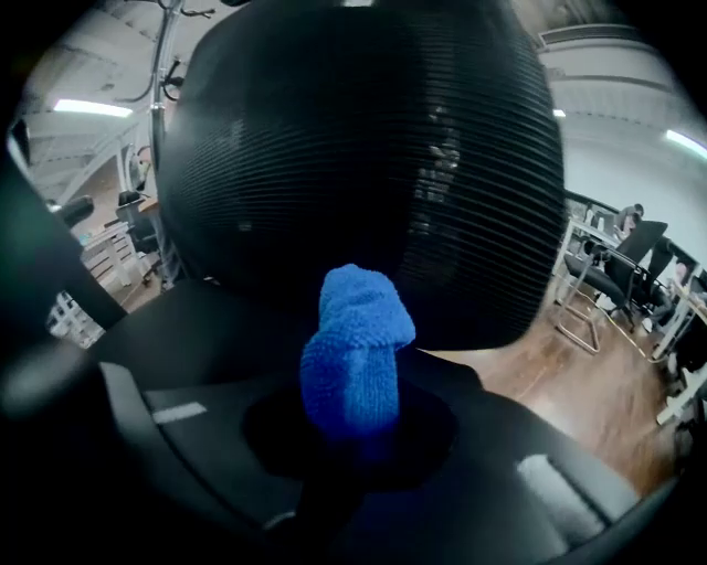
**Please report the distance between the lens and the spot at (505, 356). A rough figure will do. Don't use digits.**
Sixty-eight centimetres

